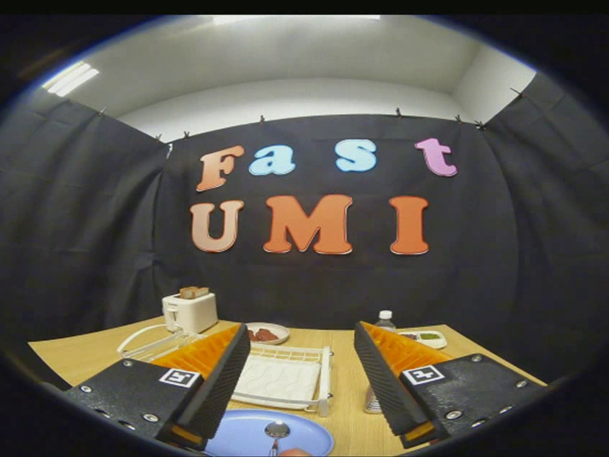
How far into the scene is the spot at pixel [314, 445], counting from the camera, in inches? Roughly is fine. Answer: Approximately 5 in.
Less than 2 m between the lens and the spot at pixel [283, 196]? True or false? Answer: True.
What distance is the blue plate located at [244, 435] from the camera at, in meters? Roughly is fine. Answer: Looks like 0.14 m.
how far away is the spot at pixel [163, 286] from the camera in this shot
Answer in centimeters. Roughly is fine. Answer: About 79 cm from the camera.
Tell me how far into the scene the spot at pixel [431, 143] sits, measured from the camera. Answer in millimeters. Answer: It's roughly 780 mm from the lens.
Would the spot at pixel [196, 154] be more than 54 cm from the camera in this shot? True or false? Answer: True.
